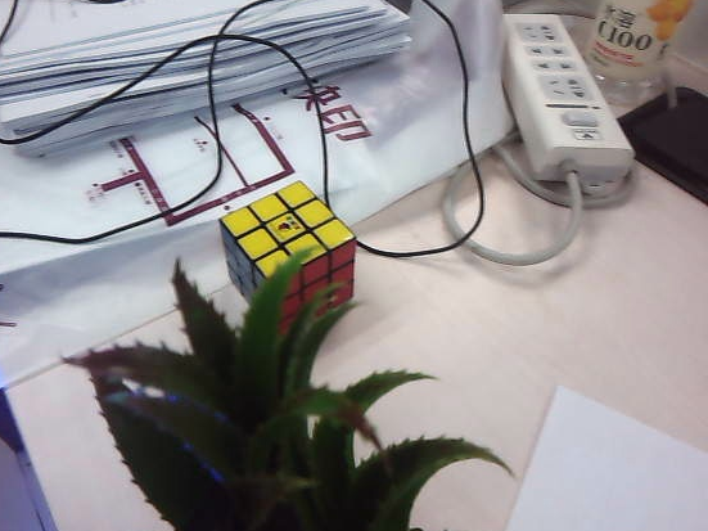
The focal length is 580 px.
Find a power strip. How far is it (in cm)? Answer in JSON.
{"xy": [569, 129], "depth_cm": 40.1}
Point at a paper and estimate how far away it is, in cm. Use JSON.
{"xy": [614, 490], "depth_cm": 28.6}
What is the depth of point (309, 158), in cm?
41.3
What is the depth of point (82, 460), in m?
0.302
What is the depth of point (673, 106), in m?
0.479
